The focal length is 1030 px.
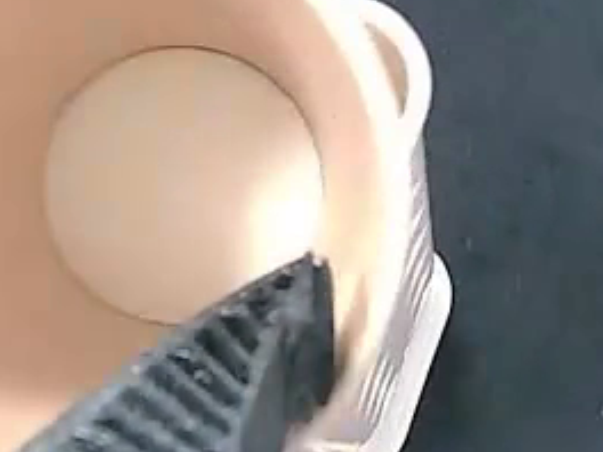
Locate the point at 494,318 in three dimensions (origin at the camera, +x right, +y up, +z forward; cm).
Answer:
(6.0, -2.9, 32.1)

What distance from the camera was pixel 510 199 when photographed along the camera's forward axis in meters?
0.332

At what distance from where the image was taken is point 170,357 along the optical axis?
0.109 metres

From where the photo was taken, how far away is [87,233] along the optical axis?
0.674 ft

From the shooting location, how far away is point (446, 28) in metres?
0.351

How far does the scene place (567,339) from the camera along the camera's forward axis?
319mm

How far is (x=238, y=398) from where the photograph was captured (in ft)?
0.350

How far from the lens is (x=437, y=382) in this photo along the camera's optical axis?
31.7 cm

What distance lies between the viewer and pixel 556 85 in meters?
0.344

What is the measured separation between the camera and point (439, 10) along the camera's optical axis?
0.353 metres

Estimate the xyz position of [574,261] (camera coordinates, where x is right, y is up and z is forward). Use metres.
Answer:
(0.086, -0.012, 0.326)

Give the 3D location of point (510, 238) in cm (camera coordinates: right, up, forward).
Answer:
(6.7, -0.4, 32.9)
